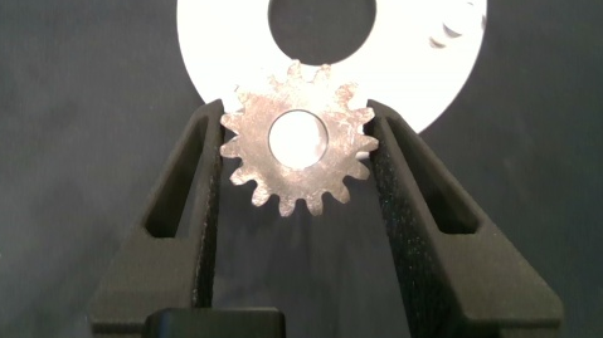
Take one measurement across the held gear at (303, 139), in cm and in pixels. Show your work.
Actual span ≈ 4.0 cm
Edge pixels: (231, 176), (367, 108)
Span in pixels = √((367 − 231)² + (176 − 108)²) = 152 px
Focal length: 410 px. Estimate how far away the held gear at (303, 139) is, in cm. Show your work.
Distance from the camera = focal length × actual span ÷ span in pixels = 410 × 4.0 ÷ 152 = 10.8 cm
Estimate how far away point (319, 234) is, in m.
0.20
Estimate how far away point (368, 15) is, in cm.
18.5
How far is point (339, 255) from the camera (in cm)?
19.7
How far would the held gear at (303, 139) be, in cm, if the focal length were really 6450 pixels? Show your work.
Distance from the camera = focal length × actual span ÷ span in pixels = 6450 × 4.0 ÷ 152 = 169.7 cm
